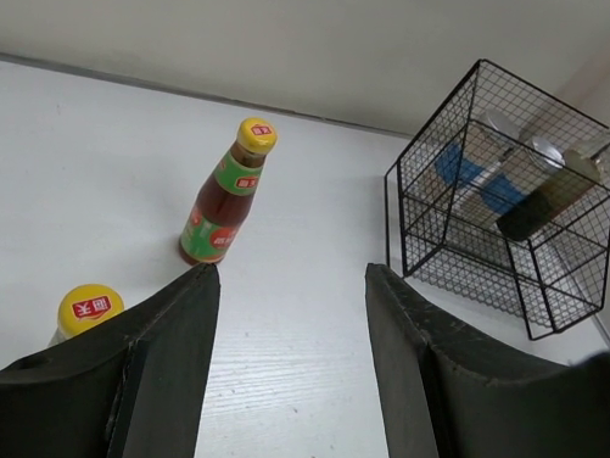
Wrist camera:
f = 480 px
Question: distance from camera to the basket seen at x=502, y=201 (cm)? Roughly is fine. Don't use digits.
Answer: Sixty-nine centimetres

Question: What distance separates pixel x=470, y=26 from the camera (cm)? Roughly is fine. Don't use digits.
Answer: Seventy-three centimetres

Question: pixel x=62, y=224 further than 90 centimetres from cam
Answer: No

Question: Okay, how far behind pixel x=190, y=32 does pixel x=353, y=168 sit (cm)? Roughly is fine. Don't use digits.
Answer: Twelve centimetres

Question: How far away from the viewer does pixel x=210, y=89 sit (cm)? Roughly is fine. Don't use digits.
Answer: Seventy centimetres

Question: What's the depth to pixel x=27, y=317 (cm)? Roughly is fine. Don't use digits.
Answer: Forty-one centimetres

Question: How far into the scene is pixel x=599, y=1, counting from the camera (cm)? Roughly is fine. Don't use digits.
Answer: Seventy-five centimetres

